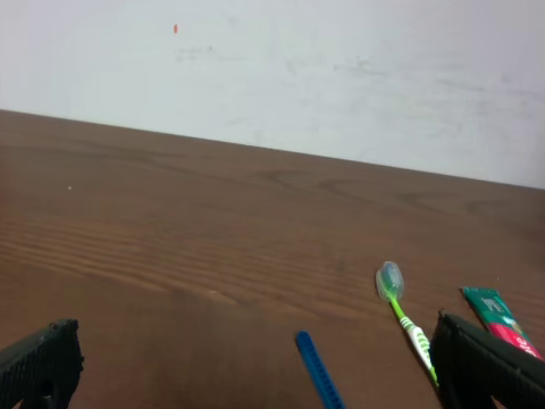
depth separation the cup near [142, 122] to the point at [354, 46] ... No cup in view
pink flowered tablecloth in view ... No
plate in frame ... No
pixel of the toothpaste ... [496, 317]
